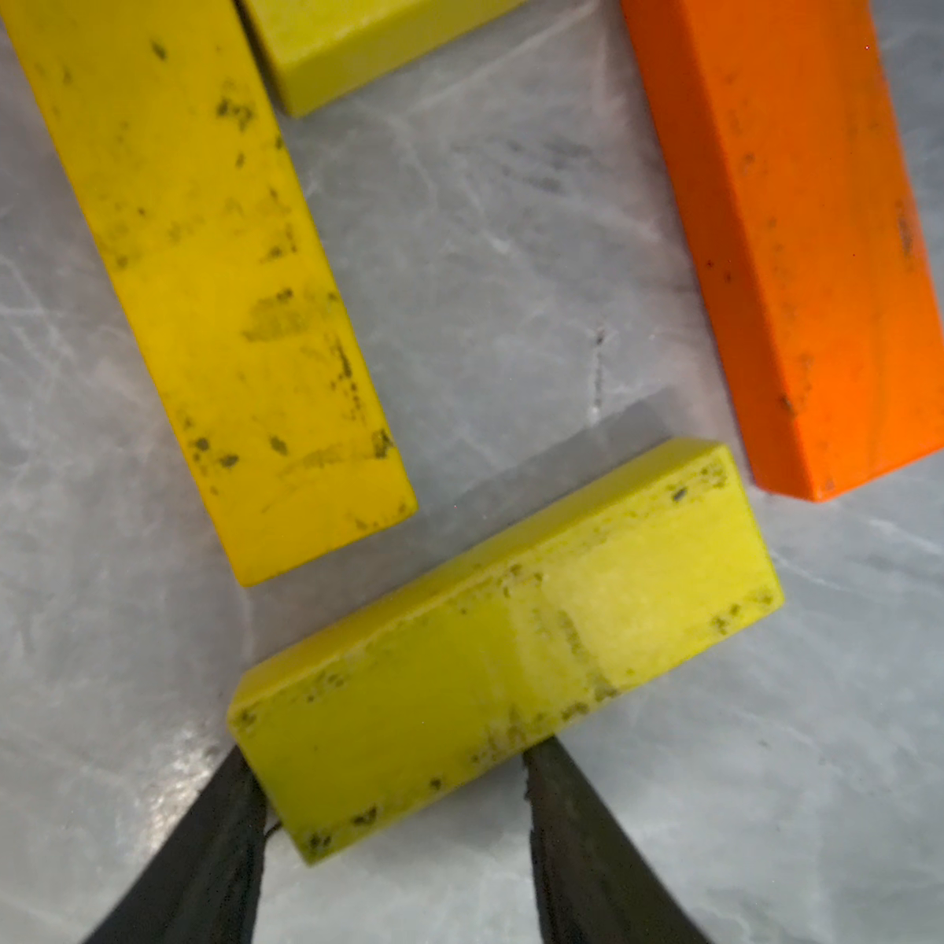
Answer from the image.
Counting only the direction the gripper points, the orange block @ (765,83) is ahead of the jaw tips by 3.3 cm.
The camera depth at the yellow block @ (145,83) is 7.3 cm.
Compared with the fingertips, the yellow block @ (145,83) sits off to the side by 3.6 cm to the left.
Compared with the jaws, the orange block @ (765,83) is off to the right.
